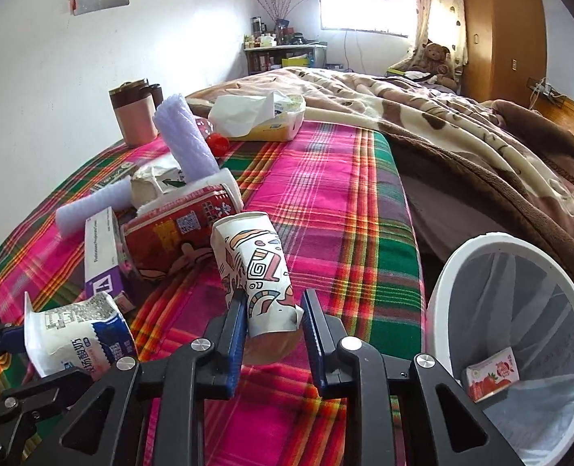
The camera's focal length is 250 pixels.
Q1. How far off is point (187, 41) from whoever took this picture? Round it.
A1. 1.30 metres from the camera.

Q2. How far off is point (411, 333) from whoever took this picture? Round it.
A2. 0.14 metres from the camera.

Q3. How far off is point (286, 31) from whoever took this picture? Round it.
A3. 1.95 metres from the camera.

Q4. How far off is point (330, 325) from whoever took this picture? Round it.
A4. 0.09 metres from the camera.

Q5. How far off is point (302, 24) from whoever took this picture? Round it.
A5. 1.90 metres from the camera.

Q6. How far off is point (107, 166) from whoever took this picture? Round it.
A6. 0.35 metres from the camera.

